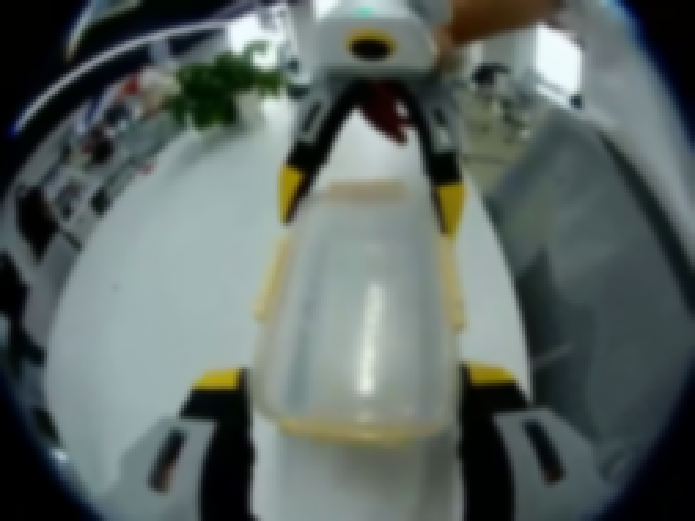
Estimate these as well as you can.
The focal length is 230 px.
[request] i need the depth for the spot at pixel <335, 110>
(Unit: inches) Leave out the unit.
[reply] 5.7
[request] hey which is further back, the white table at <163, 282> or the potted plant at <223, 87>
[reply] potted plant
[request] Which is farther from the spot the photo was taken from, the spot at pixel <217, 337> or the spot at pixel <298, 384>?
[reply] spot at pixel <217, 337>
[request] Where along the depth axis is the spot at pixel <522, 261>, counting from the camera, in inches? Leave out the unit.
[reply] 8.7
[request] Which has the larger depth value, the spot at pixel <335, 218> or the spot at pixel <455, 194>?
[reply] spot at pixel <335, 218>
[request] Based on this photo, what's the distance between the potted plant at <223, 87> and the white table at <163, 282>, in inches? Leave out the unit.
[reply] 20.2
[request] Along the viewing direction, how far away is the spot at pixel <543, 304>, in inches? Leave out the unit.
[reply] 7.0
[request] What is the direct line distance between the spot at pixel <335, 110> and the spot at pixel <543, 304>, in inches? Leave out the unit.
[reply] 10.6
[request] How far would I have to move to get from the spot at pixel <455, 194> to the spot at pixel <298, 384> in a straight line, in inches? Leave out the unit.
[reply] 7.4
